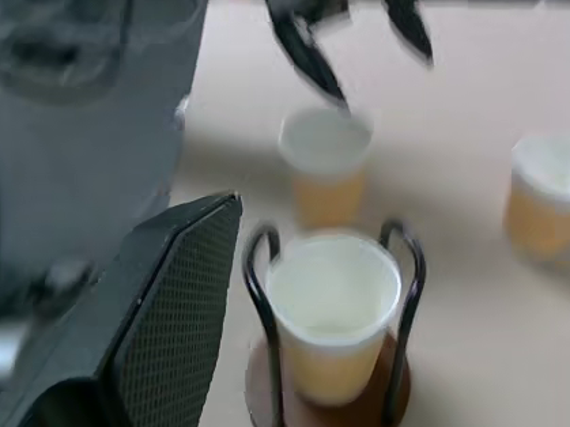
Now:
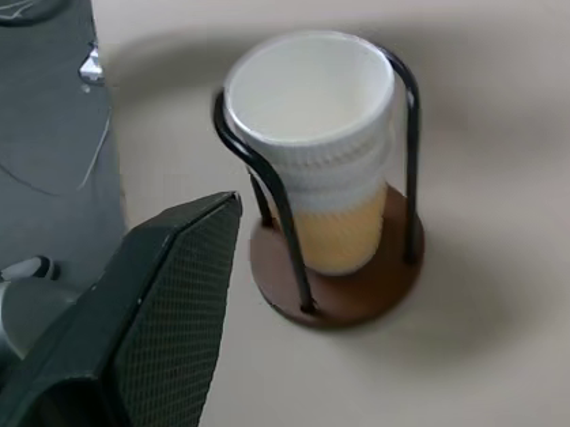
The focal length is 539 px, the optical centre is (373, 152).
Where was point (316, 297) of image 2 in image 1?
[289, 425]
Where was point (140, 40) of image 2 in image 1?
[222, 128]
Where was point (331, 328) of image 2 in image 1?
out of view
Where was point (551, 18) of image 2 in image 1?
out of view
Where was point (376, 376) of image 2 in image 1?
out of view
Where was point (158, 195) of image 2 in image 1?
hidden
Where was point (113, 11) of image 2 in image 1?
[208, 95]
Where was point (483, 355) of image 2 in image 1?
out of view
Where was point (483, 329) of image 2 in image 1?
out of view
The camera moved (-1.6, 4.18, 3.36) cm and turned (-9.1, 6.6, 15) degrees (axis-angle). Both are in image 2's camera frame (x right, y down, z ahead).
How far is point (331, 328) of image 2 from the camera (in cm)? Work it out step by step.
Same point in image 1: out of view, so can't triangulate
Depth by eye ≈ 28.9 cm
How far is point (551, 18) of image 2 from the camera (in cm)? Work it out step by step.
Same point in image 1: out of view, so can't triangulate
Depth by eye ≈ 47.1 cm
